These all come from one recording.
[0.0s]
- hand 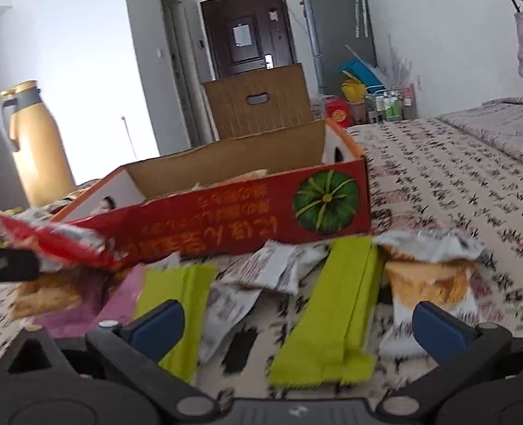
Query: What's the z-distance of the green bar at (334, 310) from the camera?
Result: 0.187 metres.
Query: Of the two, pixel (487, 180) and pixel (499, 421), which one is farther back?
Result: Pixel (487, 180).
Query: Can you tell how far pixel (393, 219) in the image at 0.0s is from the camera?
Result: 0.312 metres.
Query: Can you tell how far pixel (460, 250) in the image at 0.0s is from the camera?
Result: 0.196 metres.
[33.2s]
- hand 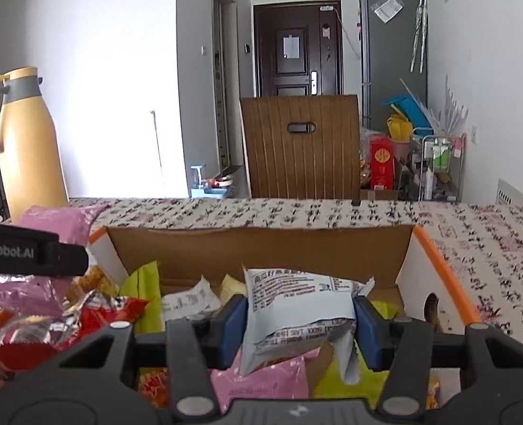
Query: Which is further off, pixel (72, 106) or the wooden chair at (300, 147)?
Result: Pixel (72, 106).
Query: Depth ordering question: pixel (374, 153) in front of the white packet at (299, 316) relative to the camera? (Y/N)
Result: N.
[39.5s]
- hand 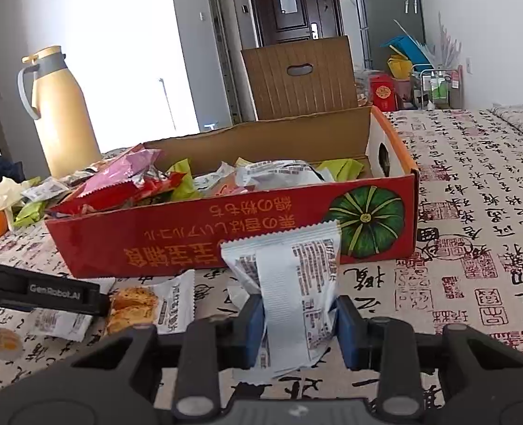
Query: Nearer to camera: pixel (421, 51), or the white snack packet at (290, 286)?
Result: The white snack packet at (290, 286).
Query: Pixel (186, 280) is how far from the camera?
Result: 0.254 metres.
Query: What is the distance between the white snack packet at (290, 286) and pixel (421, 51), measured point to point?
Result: 2.624 metres.
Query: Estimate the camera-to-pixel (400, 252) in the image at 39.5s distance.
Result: 0.241 metres.
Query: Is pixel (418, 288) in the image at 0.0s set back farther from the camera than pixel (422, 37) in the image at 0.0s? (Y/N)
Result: N.
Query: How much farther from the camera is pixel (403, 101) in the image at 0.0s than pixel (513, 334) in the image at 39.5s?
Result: 1.739 metres.
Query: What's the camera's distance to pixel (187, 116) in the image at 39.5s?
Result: 2.854 metres.
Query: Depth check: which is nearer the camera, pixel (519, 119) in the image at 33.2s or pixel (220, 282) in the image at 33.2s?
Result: Pixel (220, 282) in the image at 33.2s.
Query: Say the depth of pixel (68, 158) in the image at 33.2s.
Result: 3.012 metres.
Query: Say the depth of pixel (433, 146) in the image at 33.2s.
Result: 1.631 metres.
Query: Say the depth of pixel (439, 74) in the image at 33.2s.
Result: 2.149 metres.
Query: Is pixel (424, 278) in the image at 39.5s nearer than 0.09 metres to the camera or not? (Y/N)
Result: N.
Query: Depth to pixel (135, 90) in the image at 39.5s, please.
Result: 2.816 metres.
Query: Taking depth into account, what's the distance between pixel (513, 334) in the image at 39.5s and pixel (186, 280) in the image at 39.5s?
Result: 0.224 metres.
